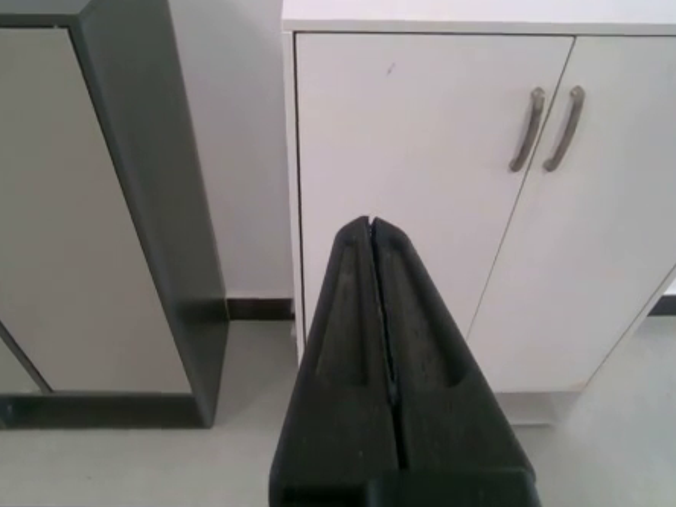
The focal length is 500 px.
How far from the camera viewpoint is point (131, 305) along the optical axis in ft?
2.10

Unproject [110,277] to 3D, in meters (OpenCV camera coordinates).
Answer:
(-0.276, 0.030, 0.600)

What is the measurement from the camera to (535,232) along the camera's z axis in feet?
1.90

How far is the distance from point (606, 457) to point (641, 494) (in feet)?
0.24

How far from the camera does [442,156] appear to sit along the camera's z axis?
0.50 m

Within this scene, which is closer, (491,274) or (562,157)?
(562,157)

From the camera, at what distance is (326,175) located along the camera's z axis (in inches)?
19.93

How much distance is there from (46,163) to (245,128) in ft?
1.12

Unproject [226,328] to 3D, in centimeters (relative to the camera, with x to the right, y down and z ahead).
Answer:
(-23.4, 15.5, 103.5)

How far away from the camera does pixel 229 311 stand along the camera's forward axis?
1.07 m

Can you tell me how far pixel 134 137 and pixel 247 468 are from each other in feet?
2.04

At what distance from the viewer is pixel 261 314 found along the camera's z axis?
1083 millimetres

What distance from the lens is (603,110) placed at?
0.47 metres

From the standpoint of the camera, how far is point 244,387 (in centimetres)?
98.1

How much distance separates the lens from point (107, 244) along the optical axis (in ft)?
1.83

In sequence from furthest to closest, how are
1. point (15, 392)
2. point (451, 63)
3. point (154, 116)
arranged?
point (15, 392), point (154, 116), point (451, 63)

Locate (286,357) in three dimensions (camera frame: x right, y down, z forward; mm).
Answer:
(-107, 213, 1026)

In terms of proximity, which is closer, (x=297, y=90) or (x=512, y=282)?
(x=297, y=90)

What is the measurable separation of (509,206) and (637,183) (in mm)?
132

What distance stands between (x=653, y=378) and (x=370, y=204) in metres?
0.85

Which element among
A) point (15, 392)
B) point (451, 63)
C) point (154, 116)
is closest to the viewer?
point (451, 63)

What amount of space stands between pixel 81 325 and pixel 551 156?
616mm
